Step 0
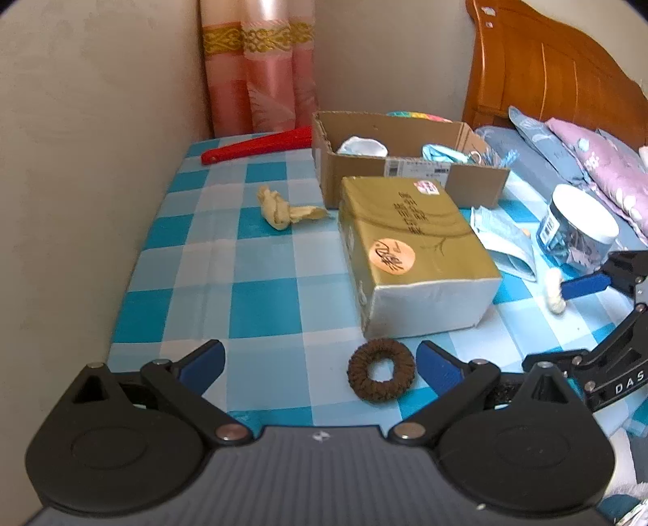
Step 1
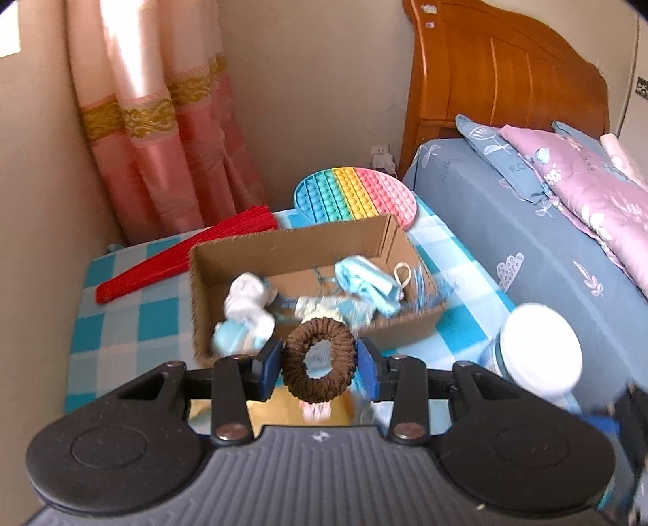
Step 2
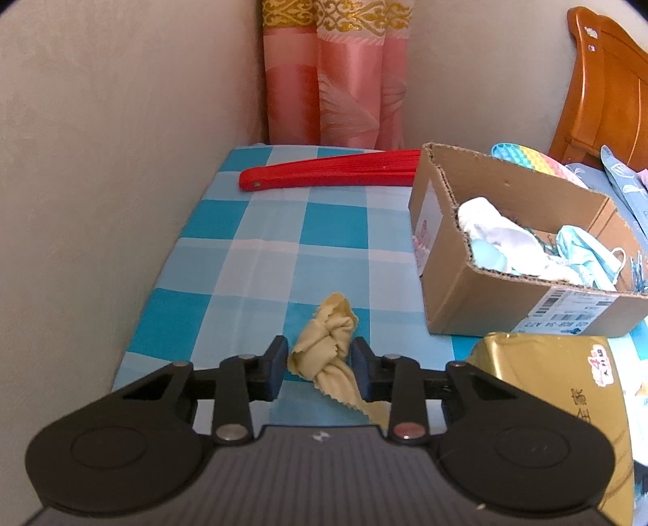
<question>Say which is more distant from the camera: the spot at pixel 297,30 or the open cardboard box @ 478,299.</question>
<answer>the spot at pixel 297,30</answer>
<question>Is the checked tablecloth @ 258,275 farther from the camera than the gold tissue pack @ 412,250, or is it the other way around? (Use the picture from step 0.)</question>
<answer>the checked tablecloth</answer>
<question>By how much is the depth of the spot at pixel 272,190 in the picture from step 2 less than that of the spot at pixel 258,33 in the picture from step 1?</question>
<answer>17.2 inches</answer>
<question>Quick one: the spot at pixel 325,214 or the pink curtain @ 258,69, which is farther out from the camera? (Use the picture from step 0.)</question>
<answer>the pink curtain @ 258,69</answer>
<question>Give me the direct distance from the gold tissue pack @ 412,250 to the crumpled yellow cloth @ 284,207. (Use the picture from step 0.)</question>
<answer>roughly 5.8 inches</answer>
